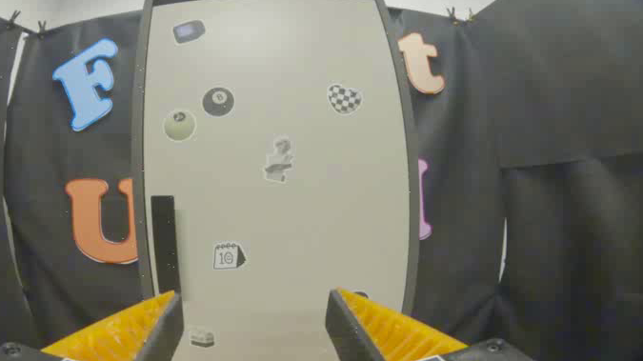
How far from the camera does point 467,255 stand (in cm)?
102.3

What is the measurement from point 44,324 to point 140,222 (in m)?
0.939

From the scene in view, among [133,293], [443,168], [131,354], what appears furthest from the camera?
[443,168]

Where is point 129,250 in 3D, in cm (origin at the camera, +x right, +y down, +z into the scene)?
(-56.9, 25.2, 77.5)

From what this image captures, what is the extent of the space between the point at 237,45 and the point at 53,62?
956 mm

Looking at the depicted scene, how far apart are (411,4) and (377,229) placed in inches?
47.55

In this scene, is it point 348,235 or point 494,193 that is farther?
point 494,193

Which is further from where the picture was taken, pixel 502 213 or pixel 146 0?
pixel 502 213

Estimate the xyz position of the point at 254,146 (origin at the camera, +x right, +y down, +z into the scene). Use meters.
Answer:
(-0.085, -0.051, 0.387)

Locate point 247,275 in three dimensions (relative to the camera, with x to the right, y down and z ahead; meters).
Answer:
(-0.093, 0.146, 0.382)

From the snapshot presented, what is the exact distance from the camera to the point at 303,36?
15.94 inches

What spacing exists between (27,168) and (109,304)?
61.4 centimetres

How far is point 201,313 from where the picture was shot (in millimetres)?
370

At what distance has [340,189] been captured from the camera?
1.323ft

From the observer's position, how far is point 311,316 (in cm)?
39.6

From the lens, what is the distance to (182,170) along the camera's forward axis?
1.216ft

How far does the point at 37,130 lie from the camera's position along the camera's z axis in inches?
27.32

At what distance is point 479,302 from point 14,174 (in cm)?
180.2

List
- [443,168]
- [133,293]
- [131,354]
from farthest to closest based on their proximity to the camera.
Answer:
[443,168]
[133,293]
[131,354]

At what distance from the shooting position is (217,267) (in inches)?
14.79

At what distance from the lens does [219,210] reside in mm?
378

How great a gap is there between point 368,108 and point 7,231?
3.730ft

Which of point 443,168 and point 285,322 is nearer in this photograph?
point 285,322
